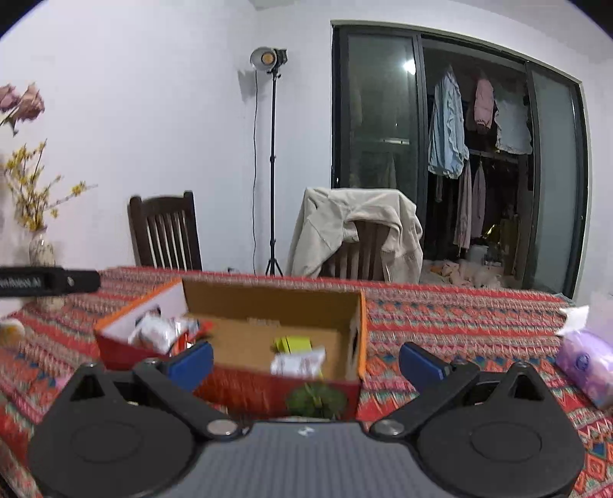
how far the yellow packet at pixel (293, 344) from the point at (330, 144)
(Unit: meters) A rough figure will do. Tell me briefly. It comes to 1.8 metres.
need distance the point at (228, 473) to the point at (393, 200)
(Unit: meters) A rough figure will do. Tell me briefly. About 1.2 metres apart.
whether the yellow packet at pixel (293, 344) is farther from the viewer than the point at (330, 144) nope
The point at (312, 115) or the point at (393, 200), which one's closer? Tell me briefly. Pretty sure it's the point at (393, 200).
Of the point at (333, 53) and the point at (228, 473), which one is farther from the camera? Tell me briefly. The point at (333, 53) is further.
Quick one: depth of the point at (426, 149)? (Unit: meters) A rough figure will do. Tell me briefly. The camera is 1.8 metres from the point at (426, 149).
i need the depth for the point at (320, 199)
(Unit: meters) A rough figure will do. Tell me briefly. About 1.2 metres.
